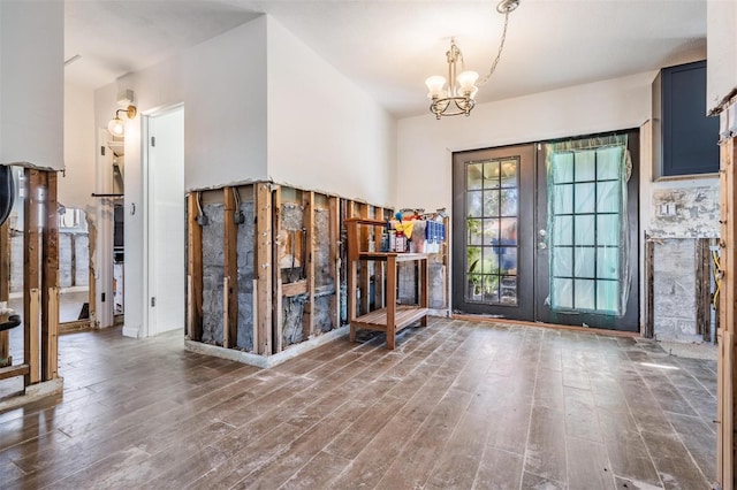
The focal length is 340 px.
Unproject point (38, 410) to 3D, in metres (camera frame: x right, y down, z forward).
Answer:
(-1.94, 0.97, 2.02)

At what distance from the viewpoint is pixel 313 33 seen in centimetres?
301

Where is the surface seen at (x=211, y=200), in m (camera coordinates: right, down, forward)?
(-1.44, -0.41, 3.15)

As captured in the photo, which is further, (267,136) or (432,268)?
(432,268)

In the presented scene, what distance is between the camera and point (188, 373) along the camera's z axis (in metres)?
2.62

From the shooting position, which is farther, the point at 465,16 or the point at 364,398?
the point at 465,16

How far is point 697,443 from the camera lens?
5.54 ft

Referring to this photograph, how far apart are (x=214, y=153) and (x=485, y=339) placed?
319 cm

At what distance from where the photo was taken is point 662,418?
6.35 feet

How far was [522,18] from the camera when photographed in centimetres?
275

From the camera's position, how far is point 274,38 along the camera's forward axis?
283cm

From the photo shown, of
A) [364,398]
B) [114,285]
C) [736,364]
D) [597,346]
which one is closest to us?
[736,364]

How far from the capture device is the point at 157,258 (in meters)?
3.69

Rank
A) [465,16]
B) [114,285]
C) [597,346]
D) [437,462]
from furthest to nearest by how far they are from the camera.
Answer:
[114,285], [597,346], [465,16], [437,462]

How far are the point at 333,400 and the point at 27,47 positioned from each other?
2937mm

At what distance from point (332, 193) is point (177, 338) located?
7.21 feet

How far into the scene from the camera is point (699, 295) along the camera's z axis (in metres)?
3.38

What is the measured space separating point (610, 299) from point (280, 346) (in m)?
3.61

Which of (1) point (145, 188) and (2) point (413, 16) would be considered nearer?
(2) point (413, 16)

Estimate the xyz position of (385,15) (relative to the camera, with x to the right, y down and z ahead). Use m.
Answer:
(0.13, -1.83, 2.73)

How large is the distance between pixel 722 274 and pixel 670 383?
5.53ft

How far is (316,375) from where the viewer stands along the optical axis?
2.57 meters

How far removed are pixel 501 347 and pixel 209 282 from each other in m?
2.82
